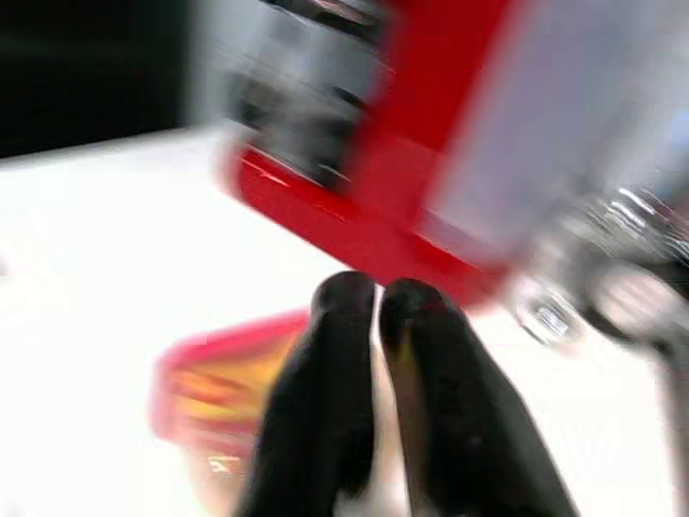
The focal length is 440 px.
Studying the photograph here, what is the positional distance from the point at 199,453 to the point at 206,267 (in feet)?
0.439

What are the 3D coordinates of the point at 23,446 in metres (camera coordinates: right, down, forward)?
(-0.124, 0.075, 0.168)

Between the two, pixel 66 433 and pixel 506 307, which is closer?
pixel 66 433

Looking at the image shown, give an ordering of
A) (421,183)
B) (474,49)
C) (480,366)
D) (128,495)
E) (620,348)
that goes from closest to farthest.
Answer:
(480,366)
(128,495)
(474,49)
(421,183)
(620,348)

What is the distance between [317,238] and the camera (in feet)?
1.110

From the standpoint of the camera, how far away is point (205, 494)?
0.169 metres

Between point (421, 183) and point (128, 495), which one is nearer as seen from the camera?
point (128, 495)

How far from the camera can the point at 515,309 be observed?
1.077 ft

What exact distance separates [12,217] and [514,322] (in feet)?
1.156

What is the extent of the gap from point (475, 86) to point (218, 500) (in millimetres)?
235

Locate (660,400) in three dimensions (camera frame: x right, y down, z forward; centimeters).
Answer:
(22.9, 10.5, 31.2)

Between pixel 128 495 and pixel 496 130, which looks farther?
pixel 496 130

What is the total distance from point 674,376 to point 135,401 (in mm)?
377

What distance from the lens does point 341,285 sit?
93 millimetres

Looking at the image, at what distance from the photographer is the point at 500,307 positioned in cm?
31.3

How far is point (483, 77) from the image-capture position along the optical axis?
235 mm

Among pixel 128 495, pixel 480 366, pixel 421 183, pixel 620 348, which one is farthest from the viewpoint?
pixel 620 348

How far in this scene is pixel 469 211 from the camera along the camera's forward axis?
27.0cm

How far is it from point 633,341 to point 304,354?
1.164ft

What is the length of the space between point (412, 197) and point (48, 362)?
21.9cm

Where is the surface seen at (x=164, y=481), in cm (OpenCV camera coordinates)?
(-7.0, 8.9, 17.0)

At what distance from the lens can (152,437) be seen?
0.182 metres

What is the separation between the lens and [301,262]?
324mm
